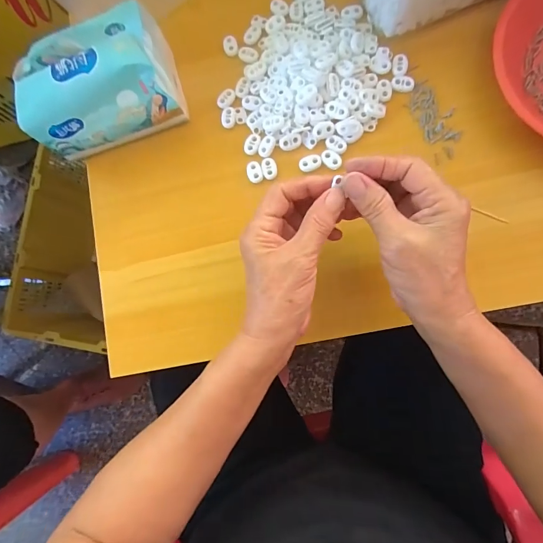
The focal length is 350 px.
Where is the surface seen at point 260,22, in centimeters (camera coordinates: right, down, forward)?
(-1.2, -27.1, 37.6)

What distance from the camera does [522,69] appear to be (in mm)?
334

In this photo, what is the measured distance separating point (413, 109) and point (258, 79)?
0.527 ft

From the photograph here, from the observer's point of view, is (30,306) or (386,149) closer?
(386,149)

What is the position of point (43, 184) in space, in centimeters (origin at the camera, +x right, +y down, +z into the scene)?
(-48.6, -18.7, 73.9)

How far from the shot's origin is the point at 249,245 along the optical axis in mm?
263

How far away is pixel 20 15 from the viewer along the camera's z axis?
0.567m

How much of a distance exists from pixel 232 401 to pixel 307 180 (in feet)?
0.581

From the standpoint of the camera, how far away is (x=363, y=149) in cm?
36.3

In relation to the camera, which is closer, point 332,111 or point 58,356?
point 332,111

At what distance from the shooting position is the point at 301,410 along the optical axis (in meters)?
0.832

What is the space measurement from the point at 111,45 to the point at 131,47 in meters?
0.016

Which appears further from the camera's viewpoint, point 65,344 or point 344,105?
point 65,344

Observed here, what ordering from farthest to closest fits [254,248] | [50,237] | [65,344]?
[50,237] → [65,344] → [254,248]

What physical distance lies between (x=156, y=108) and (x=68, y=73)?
0.077 meters

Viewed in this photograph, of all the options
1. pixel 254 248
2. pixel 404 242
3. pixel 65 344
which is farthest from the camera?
pixel 65 344

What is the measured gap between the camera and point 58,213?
2.561ft

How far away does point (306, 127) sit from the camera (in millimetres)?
350

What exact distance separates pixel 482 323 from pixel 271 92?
11.33 inches

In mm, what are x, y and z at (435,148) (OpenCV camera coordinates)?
(160, -120, 337)

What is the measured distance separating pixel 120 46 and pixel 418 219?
0.291 metres

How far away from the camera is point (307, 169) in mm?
350

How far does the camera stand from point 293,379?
849 millimetres
